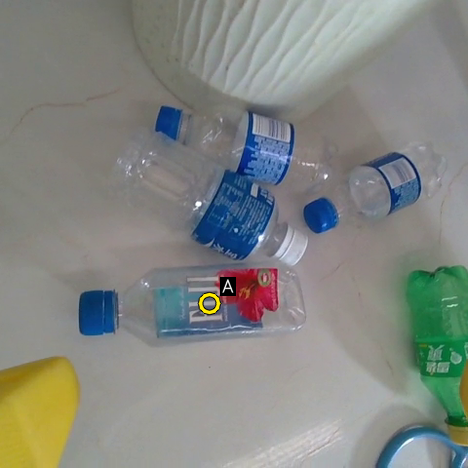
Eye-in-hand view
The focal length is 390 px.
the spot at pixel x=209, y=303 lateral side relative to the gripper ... Left.
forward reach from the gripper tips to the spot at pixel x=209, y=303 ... 6.0in.
